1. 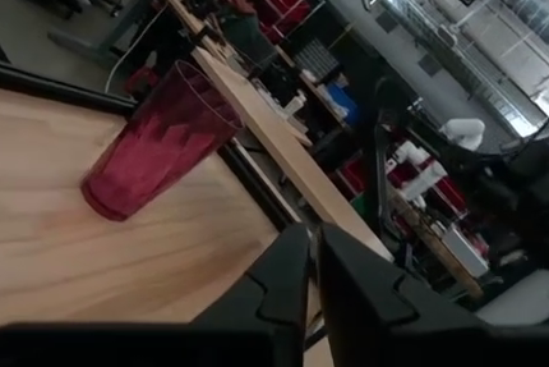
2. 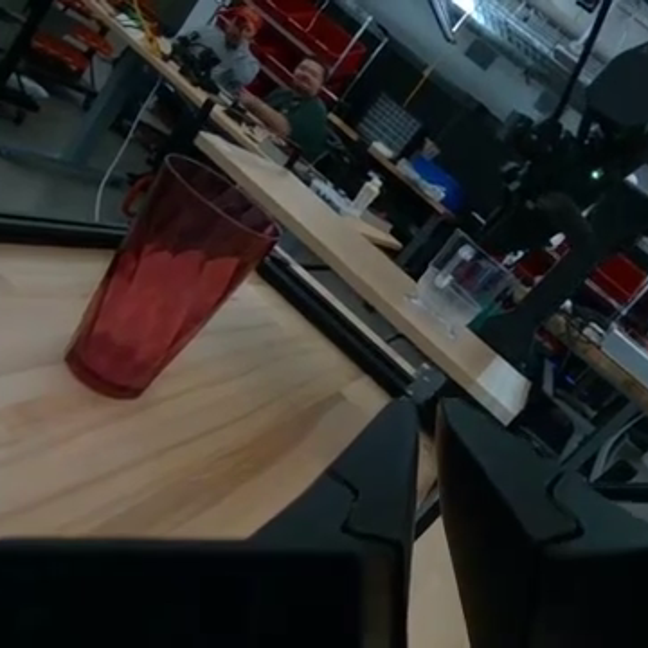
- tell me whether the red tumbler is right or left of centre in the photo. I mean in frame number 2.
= left
